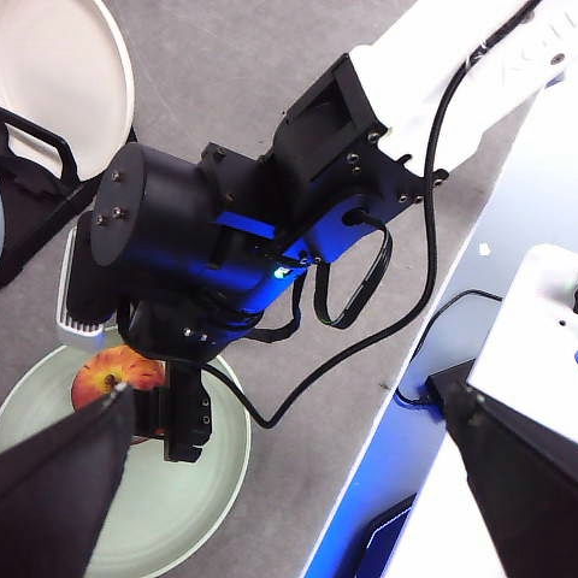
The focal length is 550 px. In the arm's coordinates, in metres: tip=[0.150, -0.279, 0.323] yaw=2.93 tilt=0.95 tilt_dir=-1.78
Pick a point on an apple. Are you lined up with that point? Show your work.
Apple: pixel (96, 375)
Where the gripper would land if it went straight down: (299, 573)
Offset right in the picture: about -0.140 m
Offset up in the picture: about 0.114 m
Picture right, in the arm's axes = (cos(yaw), sin(yaw)) = (cos(2.93), sin(2.93)) = (-0.978, 0.210)
Picture up, in the arm's axes = (-sin(yaw), cos(yaw)) = (-0.210, -0.978)
Move = offset right * picture right + offset up * picture up = -0.140 * (-0.978, 0.210) + 0.114 * (-0.210, -0.978) = (0.113, -0.141) m
Goal = tip + move = (0.150, -0.279) + (0.113, -0.141) = (0.263, -0.420) m
Distance to move = sqrt(0.113^2 + (-0.141)^2) = 0.181 m
Lined up (within 0.02 m)? 0.181 >= 0.02, so no
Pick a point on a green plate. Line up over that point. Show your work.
Green plate: pixel (188, 505)
Where the gripper would land if it went straight down: (299, 573)
Offset right in the picture: about -0.082 m
Offset up in the picture: about 0.045 m
Picture right, in the arm's axes = (cos(yaw), sin(yaw)) = (cos(2.93), sin(2.93)) = (-0.978, 0.210)
Picture up, in the arm's axes = (-sin(yaw), cos(yaw)) = (-0.210, -0.978)
Move = offset right * picture right + offset up * picture up = -0.082 * (-0.978, 0.210) + 0.045 * (-0.210, -0.978) = (0.071, -0.061) m
Goal = tip + move = (0.150, -0.279) + (0.071, -0.061) = (0.221, -0.340) m
Distance to move = sqrt(0.071^2 + (-0.061)^2) = 0.094 m
Already lined up (within 0.02 m)? 0.094 >= 0.02, so no
